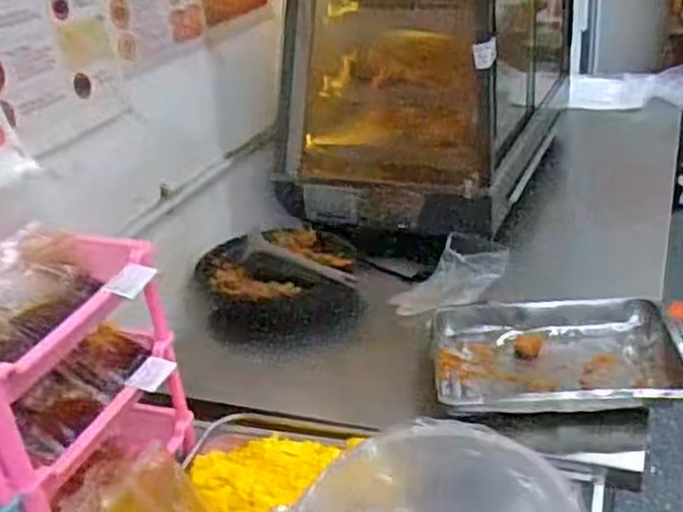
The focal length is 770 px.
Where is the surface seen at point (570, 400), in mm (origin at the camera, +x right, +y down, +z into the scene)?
(317, 199, 1024)

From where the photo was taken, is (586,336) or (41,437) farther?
(586,336)

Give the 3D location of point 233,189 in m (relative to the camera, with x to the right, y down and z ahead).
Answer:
(-0.219, -0.135, 1.660)

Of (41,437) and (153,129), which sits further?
(153,129)

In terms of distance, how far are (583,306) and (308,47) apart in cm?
69.4

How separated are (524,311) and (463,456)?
59.0 centimetres

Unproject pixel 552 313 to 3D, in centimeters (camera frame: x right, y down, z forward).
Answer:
(36.8, 10.0, 130.4)

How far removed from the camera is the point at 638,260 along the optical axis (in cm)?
231.4

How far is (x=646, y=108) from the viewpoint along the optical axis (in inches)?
87.44

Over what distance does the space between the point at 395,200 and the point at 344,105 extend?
213mm

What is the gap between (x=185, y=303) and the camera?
4.875 ft

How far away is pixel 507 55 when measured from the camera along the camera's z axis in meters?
1.720

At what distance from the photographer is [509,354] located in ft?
4.063

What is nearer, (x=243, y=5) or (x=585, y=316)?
(x=585, y=316)

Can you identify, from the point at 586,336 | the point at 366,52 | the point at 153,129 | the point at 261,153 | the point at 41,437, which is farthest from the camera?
the point at 261,153

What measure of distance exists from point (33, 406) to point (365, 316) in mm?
719

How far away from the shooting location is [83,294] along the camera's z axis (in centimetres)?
94.3

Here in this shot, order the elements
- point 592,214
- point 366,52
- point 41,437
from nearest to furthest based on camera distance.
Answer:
point 41,437
point 366,52
point 592,214

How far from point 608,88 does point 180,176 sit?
146.4 cm

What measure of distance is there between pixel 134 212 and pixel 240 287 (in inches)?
9.73

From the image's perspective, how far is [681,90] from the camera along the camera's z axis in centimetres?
226.1

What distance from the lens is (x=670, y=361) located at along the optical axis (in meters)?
1.135

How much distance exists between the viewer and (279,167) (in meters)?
1.606
